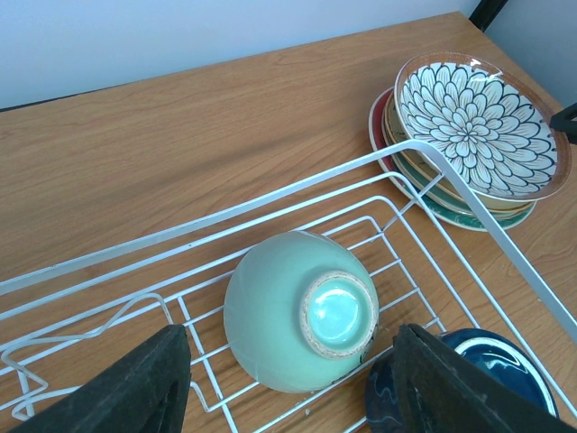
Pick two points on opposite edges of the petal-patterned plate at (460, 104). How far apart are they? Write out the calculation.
Actual size ≈ 20.5 cm
Edges: (409, 61), (559, 187)
Apparent size = √((559 − 409)² + (187 − 61)²) = 196 px
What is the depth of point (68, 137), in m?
0.34
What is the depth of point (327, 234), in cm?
34.5
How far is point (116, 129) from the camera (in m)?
0.36
